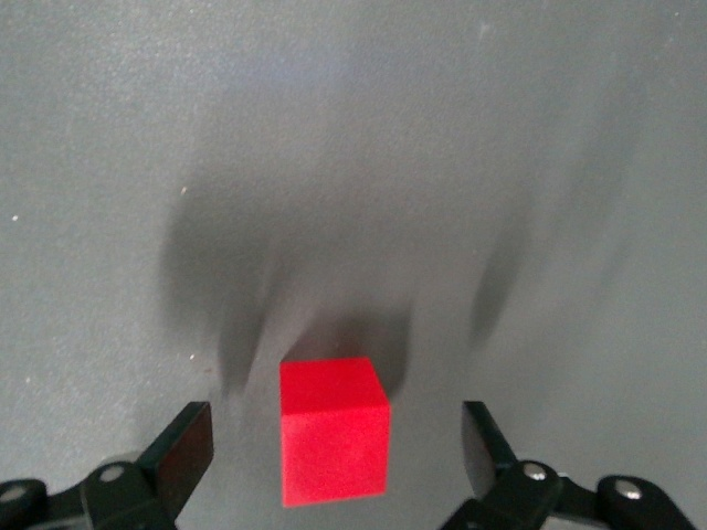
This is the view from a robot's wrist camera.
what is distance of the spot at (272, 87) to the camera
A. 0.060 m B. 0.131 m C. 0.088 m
B. 0.131 m

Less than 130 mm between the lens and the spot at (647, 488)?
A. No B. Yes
B. Yes

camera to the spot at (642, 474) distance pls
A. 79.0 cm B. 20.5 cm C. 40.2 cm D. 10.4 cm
B. 20.5 cm

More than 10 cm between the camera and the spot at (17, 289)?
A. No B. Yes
B. Yes

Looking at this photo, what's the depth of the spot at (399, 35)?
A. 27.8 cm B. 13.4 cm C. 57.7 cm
B. 13.4 cm

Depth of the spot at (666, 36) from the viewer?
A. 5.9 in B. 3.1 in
A. 5.9 in

